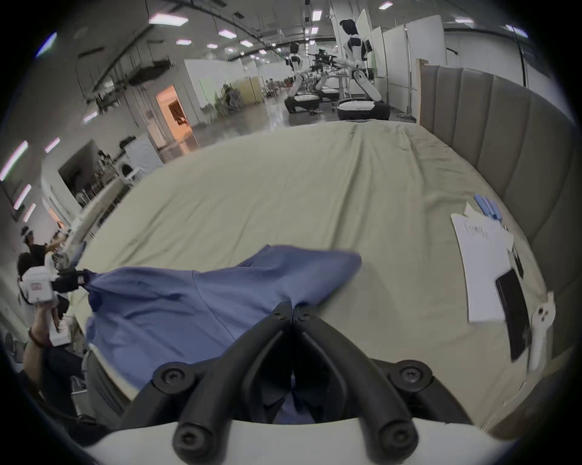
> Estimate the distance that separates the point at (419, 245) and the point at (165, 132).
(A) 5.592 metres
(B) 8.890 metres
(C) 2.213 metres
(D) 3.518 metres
(B) 8.890 metres
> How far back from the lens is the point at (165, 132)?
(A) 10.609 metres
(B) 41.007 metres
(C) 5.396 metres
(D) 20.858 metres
(C) 5.396 metres
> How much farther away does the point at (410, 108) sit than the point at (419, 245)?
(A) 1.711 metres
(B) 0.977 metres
(A) 1.711 metres
